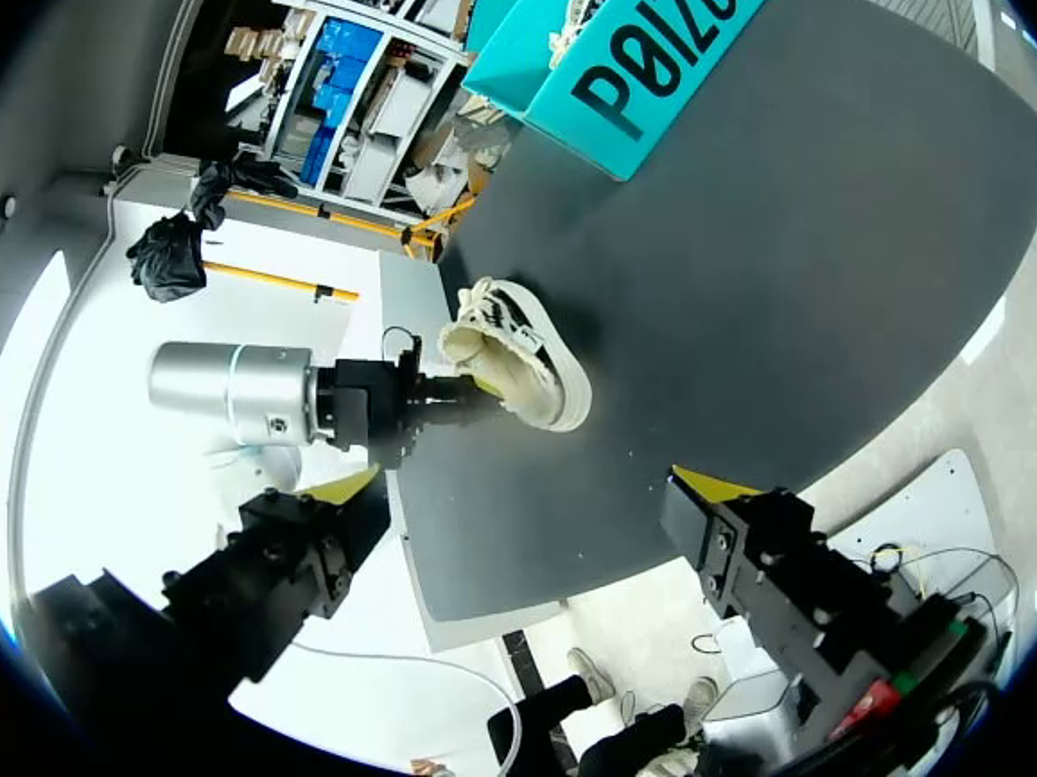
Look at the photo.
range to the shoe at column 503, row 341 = 0.395 m.
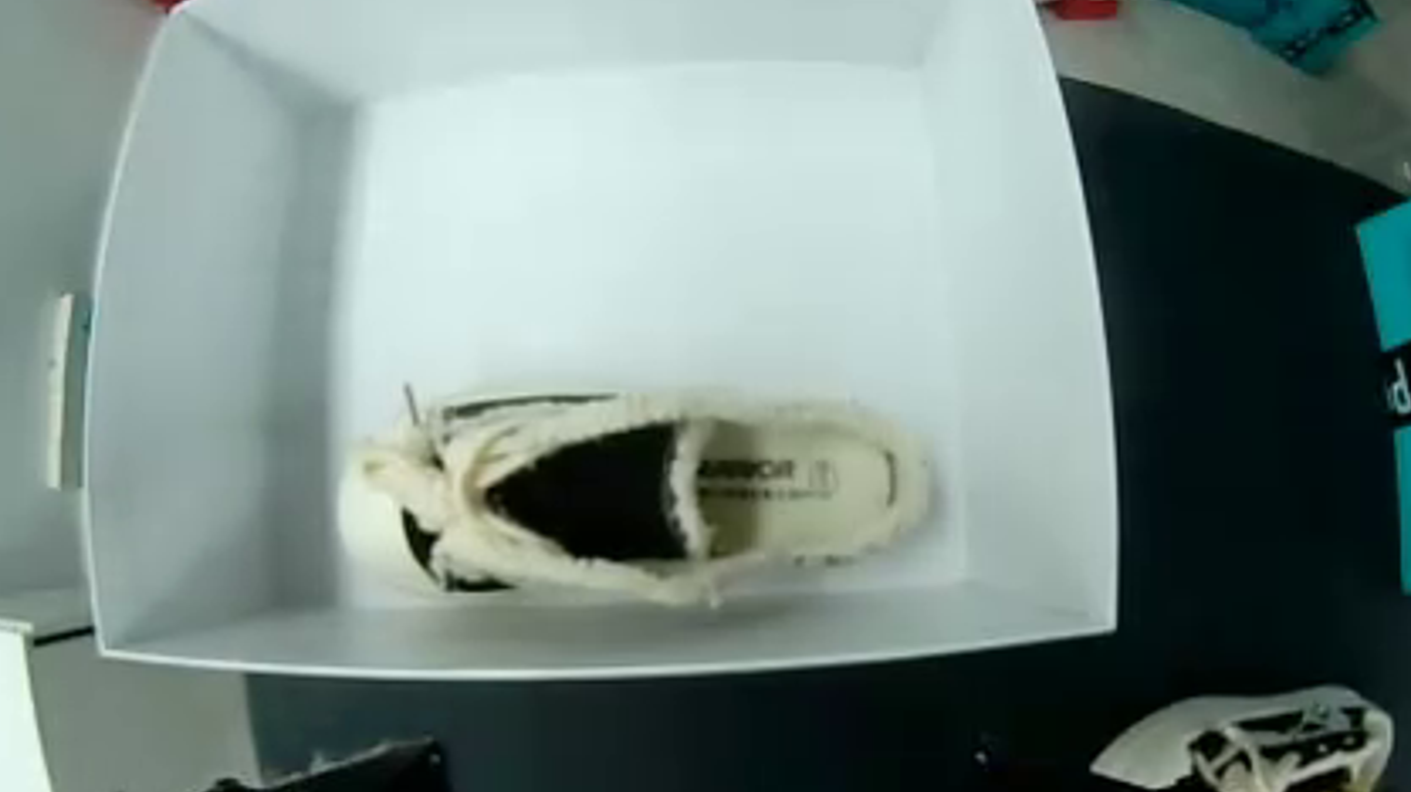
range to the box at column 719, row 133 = 0.340 m.
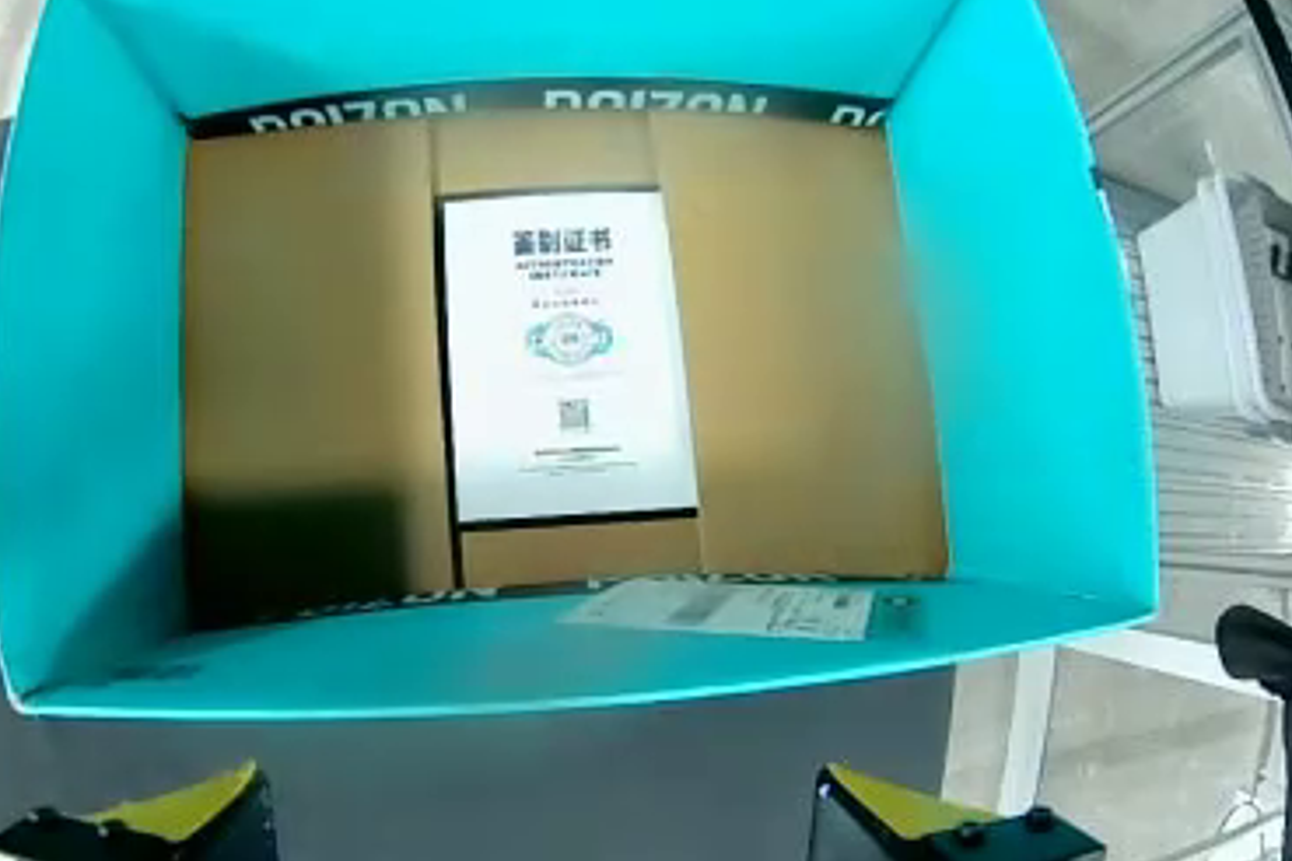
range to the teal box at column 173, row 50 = 0.254 m.
